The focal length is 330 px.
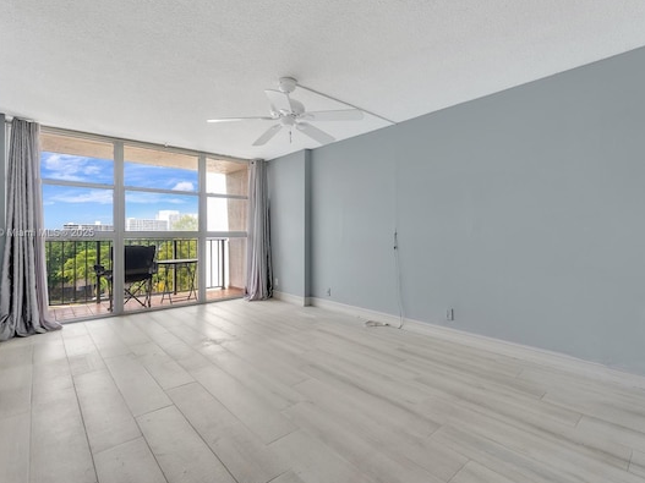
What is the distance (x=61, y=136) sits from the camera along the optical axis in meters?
4.55

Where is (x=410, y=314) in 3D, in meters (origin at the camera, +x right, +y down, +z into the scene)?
(1.10, 0.91, 4.13)

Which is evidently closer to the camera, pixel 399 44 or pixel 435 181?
pixel 399 44

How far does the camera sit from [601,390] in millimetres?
2480

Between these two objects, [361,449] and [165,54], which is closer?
[361,449]

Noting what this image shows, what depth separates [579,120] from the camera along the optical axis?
109 inches

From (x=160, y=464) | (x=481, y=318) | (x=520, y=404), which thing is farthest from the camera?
(x=481, y=318)

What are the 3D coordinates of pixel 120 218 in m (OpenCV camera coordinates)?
(-2.91, -0.34, 4.88)

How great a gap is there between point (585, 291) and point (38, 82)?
205 inches

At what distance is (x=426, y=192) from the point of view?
3932 millimetres

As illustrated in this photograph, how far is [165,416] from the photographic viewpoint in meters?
2.17

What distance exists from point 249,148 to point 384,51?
10.9 feet

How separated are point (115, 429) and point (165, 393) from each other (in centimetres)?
46

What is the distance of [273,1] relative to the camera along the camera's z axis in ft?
6.59

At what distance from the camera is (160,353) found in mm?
3295

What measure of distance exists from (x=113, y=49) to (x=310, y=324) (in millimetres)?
3449

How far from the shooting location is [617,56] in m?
2.57

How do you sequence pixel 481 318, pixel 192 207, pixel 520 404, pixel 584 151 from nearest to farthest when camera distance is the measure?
pixel 520 404 → pixel 584 151 → pixel 481 318 → pixel 192 207

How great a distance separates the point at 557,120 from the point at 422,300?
89.4 inches

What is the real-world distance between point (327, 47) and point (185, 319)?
12.5 ft

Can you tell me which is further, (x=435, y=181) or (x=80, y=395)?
(x=435, y=181)

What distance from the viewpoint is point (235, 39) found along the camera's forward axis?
7.86 ft

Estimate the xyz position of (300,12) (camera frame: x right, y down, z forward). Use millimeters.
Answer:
(-139, -1467, 2103)
